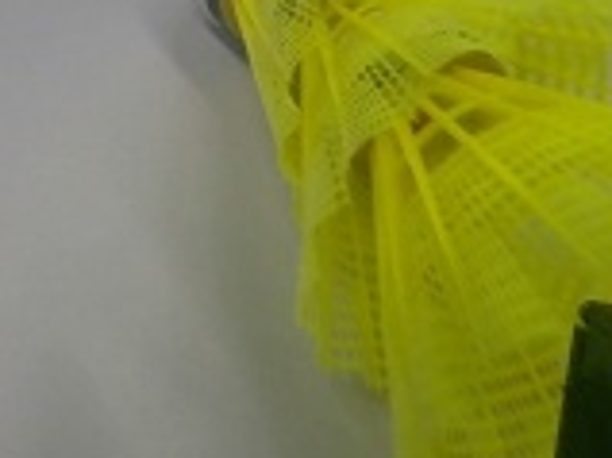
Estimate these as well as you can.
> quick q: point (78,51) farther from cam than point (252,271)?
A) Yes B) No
A
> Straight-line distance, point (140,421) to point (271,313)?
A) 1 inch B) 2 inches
A
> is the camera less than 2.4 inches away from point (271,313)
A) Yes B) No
B
